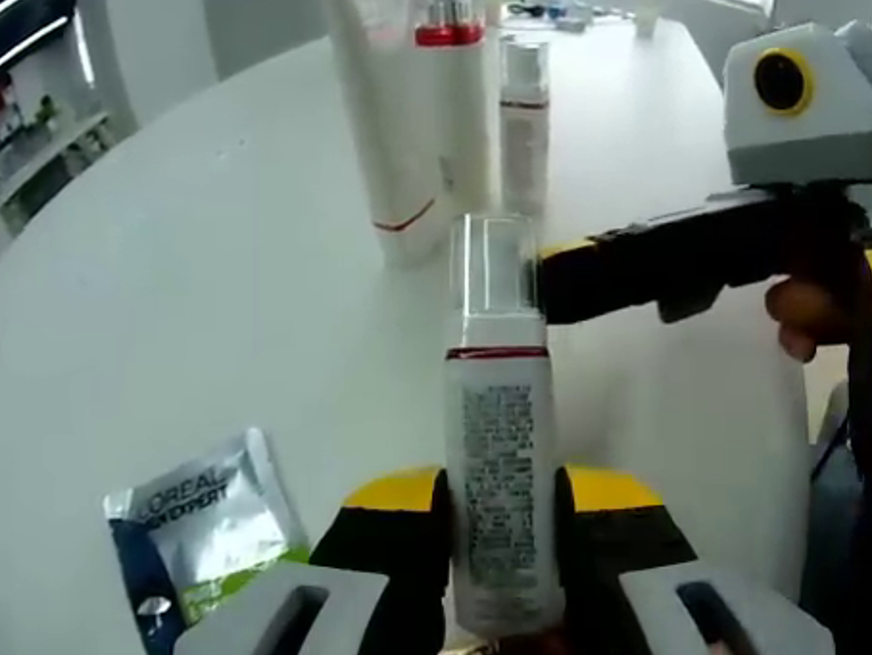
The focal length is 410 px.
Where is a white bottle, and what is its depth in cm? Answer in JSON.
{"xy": [502, 460], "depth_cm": 9.6}
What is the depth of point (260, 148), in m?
0.40
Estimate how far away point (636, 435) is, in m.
0.17
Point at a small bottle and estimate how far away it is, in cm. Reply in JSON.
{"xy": [523, 75], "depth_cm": 21.4}
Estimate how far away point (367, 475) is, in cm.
15.4
